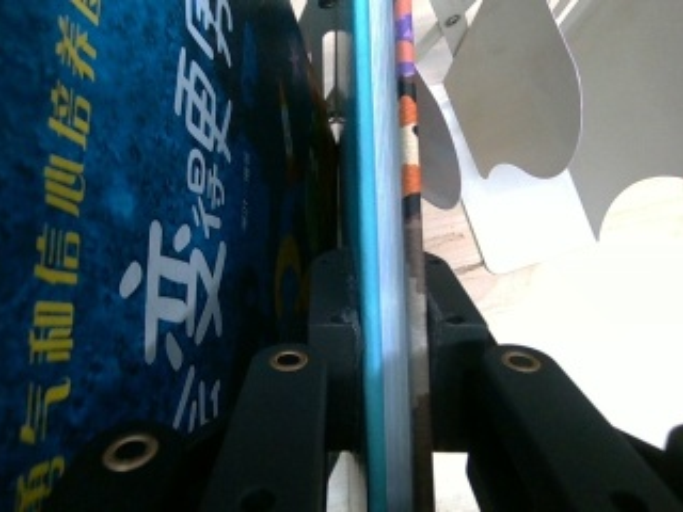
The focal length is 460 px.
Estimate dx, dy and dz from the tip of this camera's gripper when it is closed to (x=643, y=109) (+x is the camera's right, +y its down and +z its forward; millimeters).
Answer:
(161, -89, 146)

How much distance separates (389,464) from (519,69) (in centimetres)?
22.6

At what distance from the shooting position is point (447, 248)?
334 mm

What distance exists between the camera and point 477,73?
0.934 ft

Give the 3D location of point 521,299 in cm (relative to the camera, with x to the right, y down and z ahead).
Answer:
(12.8, 3.1, 33.1)

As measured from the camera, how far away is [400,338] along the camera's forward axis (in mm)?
75

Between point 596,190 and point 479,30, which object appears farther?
point 596,190

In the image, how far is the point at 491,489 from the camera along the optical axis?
7.0cm

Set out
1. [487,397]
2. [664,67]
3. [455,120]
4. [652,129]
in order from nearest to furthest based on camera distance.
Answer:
[487,397], [664,67], [652,129], [455,120]

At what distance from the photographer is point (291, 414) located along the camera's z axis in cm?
6.1

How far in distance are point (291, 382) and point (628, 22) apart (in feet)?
0.928

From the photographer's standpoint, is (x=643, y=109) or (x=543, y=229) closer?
(x=643, y=109)

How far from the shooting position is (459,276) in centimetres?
33.1

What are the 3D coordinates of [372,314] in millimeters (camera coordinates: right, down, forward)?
(5, 10, 76)

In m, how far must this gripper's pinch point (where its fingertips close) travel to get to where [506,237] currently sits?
0.248

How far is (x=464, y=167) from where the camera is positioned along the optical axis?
1.120 ft

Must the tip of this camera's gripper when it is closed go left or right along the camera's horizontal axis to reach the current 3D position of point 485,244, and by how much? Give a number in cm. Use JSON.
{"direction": "right", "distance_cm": 9.5}

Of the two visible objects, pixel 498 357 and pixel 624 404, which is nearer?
pixel 498 357

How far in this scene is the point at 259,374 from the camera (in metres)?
0.070

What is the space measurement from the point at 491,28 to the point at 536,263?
0.166m

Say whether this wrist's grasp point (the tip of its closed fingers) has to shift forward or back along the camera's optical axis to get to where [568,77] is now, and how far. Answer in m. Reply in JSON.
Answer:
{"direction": "forward", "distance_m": 0.091}

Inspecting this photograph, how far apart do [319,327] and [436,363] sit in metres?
0.021

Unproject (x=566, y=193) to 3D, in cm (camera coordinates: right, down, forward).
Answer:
(16.5, -4.6, 34.1)

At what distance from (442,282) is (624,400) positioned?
0.303 metres

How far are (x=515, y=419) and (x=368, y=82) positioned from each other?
5.9cm

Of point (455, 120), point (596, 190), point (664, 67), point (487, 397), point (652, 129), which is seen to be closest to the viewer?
point (487, 397)

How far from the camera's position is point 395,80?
0.081m
